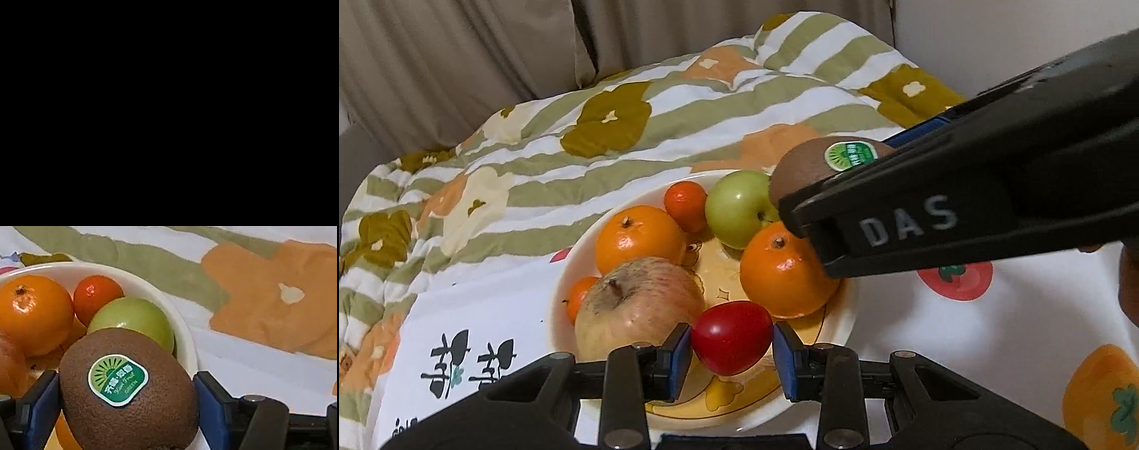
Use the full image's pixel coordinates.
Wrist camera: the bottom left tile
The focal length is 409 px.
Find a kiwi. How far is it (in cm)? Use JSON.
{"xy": [128, 409], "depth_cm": 12.0}
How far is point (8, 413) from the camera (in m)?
0.099
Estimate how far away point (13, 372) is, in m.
0.221
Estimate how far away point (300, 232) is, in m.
0.622
